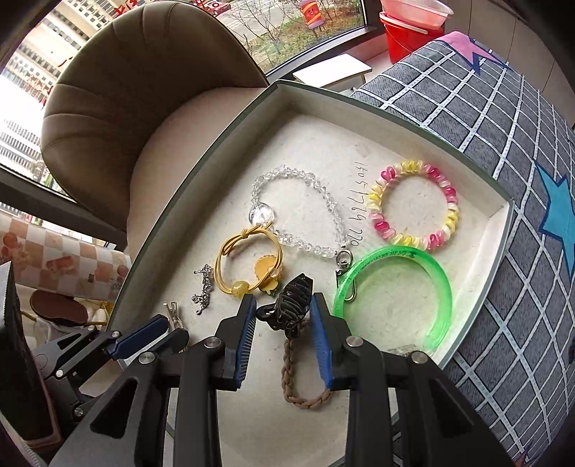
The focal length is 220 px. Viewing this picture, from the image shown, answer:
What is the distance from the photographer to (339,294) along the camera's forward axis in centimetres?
11.9

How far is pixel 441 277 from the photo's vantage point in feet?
0.35

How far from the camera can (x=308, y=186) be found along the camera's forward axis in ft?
0.51

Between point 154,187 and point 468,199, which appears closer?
point 468,199

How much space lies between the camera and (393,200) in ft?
0.45

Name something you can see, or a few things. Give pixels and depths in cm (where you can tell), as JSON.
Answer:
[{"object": "green bangle", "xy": [440, 276]}, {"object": "shallow tray", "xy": [501, 230]}, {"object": "crystal bead strand", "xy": [332, 206]}, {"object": "pink-and-yellow spiral bracelet", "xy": [449, 200]}, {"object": "yellow hair elastic", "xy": [221, 266], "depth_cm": 16.4}, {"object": "small silver charm", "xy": [204, 287], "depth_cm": 16.3}]

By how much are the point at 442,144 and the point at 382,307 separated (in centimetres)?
11.5

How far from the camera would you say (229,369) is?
0.07 metres

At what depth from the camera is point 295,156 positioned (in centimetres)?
16.7

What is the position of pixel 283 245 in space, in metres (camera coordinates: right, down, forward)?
(0.001, 0.000, 0.152)

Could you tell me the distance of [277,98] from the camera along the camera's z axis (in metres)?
0.17

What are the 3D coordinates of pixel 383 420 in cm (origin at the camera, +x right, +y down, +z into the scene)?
(2.8, 4.8, 4.2)

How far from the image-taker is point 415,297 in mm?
120

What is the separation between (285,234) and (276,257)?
0.057ft

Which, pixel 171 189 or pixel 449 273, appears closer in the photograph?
pixel 449 273

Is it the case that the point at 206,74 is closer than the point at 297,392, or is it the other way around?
the point at 297,392

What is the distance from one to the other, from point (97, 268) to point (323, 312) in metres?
0.71

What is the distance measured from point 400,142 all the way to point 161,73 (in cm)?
56.7
